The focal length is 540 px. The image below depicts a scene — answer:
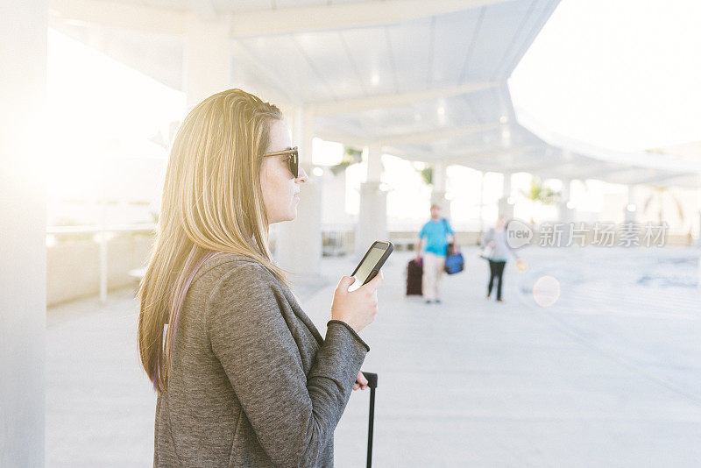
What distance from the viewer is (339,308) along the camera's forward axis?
52.1 inches

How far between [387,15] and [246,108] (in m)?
6.16

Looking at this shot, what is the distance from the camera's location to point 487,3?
22.1 feet

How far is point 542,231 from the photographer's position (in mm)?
30219

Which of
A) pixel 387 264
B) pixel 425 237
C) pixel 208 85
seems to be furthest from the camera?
pixel 387 264

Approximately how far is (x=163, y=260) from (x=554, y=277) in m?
17.4

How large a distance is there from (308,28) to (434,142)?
15.1 meters

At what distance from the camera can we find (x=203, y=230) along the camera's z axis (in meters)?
1.17

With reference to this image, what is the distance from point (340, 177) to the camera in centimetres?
3622

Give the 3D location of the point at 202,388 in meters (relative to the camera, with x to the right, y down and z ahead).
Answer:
(-0.31, 0.33, 1.13)

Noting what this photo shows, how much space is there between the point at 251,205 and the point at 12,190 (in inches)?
29.0

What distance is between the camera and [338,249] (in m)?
21.1

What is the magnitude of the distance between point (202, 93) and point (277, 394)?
6053 millimetres

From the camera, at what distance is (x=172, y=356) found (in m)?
1.17

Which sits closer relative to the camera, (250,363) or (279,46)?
(250,363)

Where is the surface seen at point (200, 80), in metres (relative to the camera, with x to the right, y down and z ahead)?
(-1.85, -1.89, 6.58)

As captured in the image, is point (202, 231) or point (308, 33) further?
point (308, 33)

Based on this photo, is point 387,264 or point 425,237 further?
point 387,264

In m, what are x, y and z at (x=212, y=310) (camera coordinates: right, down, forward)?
(-0.27, 0.15, 1.06)

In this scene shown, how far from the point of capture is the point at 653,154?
90.8ft

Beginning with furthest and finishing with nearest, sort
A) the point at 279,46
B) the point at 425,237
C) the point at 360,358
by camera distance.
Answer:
the point at 425,237, the point at 279,46, the point at 360,358

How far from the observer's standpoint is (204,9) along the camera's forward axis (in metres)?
6.29

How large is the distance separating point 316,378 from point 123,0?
656 cm
